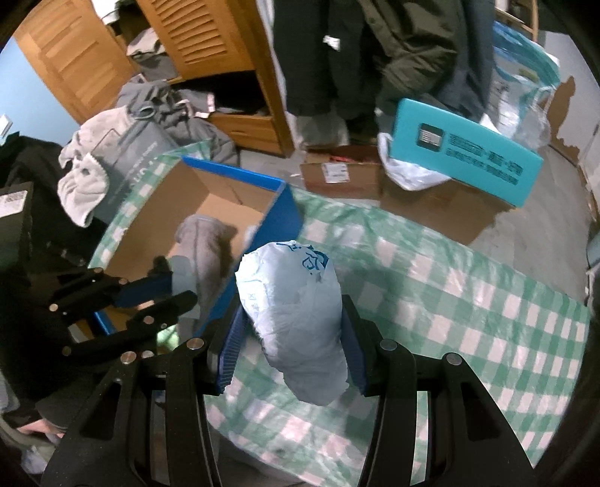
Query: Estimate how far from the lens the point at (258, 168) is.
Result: 94.8cm
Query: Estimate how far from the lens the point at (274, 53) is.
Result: 41.5cm
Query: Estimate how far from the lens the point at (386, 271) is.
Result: 29.2cm
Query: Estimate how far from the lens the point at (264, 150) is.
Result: 98.4cm
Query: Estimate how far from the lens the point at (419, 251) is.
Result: 28.8cm
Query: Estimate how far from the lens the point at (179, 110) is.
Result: 78.7cm
